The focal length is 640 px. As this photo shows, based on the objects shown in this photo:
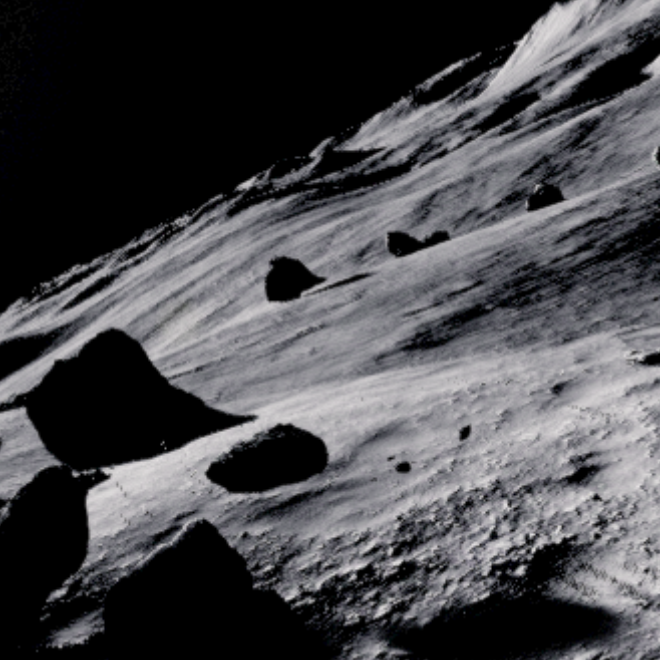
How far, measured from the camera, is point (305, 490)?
6642 mm

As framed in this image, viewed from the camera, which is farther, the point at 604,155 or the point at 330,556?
the point at 604,155

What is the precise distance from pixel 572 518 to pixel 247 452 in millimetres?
2612

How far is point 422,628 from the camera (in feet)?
11.5

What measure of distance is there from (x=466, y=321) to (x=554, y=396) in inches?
302

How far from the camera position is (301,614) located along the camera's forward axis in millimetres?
4088

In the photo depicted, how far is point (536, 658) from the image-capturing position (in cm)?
296

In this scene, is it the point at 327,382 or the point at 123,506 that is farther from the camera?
the point at 327,382

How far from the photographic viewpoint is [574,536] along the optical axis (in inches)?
160

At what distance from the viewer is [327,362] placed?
50.7ft

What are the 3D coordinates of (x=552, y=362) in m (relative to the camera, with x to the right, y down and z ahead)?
(3.22, 0.53, 9.38)

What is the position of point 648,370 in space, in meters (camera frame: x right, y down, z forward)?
(3.66, 0.51, 7.47)

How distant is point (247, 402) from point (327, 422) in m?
5.26

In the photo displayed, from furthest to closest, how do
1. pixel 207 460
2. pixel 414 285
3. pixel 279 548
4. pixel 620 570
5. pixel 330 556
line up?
1. pixel 414 285
2. pixel 207 460
3. pixel 279 548
4. pixel 330 556
5. pixel 620 570

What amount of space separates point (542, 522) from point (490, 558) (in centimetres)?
55

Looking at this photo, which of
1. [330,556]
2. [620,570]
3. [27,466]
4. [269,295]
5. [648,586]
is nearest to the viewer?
[648,586]

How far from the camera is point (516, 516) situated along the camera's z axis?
4.63m

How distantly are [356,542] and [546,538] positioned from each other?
1550mm

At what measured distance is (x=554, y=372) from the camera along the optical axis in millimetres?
8448

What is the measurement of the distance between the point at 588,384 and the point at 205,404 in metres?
9.50

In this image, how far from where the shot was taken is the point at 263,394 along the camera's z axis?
46.8 feet

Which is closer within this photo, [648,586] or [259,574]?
[648,586]

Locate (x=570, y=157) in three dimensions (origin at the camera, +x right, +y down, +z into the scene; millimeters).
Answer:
(24400, -16827, 69014)
